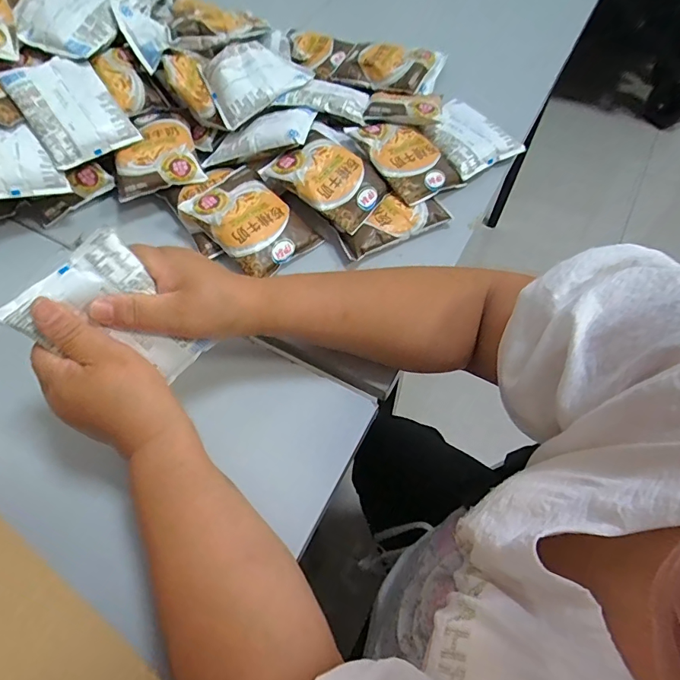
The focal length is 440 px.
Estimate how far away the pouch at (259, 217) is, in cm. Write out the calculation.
Endpoints: (179, 204), (323, 239)
True span ~ 16.1 cm
Span in the image = sqrt((323 - 179)**2 + (239 - 204)**2) = 148 px
Depth = focal length * true span / span in the image = 440 * 16.1 / 148 = 47.9 cm
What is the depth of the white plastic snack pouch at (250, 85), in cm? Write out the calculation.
Endpoints: (225, 125), (309, 70)
True span ~ 12.1 cm
Span in the image = sqrt((309 - 225)**2 + (125 - 70)**2) = 100 px
Depth = focal length * true span / span in the image = 440 * 12.1 / 100 = 53.2 cm
